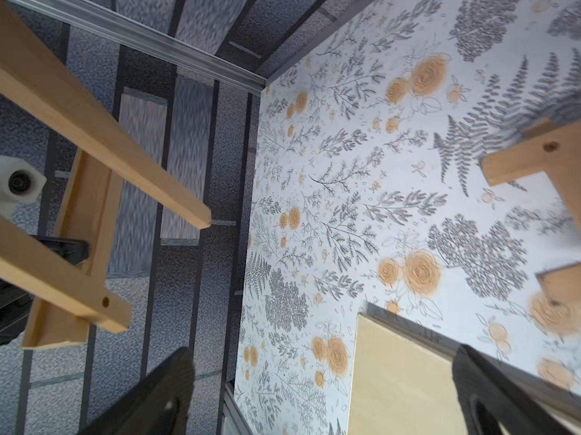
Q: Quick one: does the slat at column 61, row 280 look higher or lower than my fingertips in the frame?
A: higher
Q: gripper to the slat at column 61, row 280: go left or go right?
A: left
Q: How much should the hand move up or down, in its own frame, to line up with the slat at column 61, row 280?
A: 0.9 inches down
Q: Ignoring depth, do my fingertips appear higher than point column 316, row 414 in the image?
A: yes
